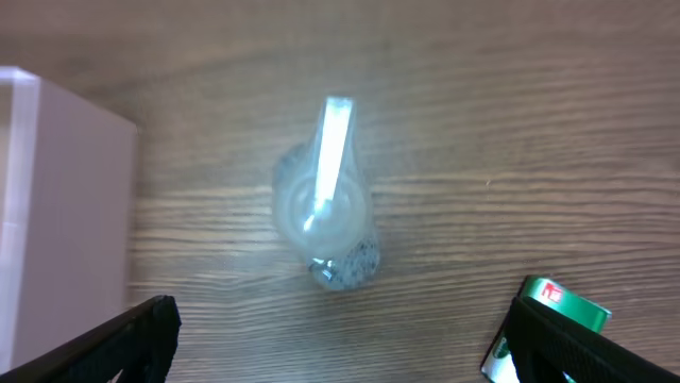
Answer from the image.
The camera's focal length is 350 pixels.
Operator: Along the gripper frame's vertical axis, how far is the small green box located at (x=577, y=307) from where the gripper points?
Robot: down 10.9 centimeters
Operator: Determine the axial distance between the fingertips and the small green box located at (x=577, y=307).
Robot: 11.9 centimeters
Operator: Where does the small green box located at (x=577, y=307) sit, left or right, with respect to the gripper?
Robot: right
